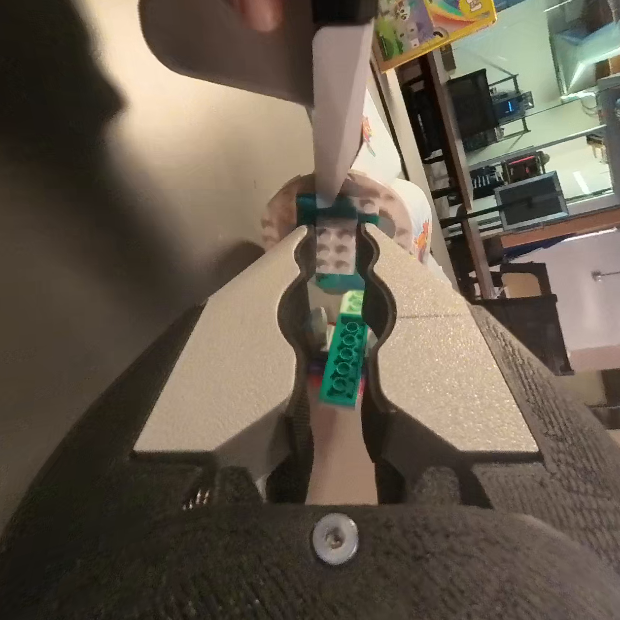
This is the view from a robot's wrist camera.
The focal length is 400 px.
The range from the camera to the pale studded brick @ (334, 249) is 15.2 centimeters.
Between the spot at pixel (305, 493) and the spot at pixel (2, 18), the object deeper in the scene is the spot at pixel (305, 493).
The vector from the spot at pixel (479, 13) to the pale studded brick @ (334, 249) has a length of 44.0 centimeters.
